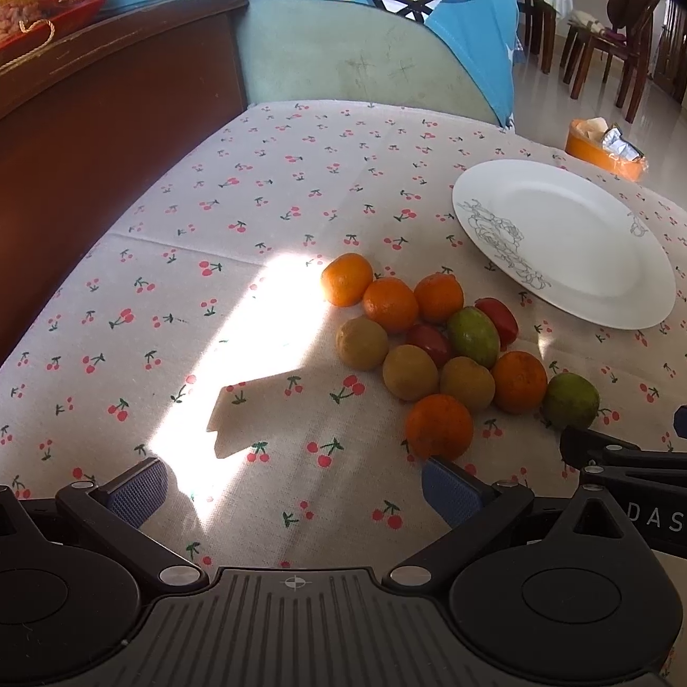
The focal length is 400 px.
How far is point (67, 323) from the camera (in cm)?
24.4
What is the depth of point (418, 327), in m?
0.205
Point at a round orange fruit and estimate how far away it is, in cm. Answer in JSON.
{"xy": [391, 306], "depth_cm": 20.1}
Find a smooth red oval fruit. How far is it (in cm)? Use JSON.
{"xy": [494, 308], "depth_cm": 20.3}
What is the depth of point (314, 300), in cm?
23.6
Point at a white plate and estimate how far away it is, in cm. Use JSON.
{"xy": [555, 232], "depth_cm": 25.3}
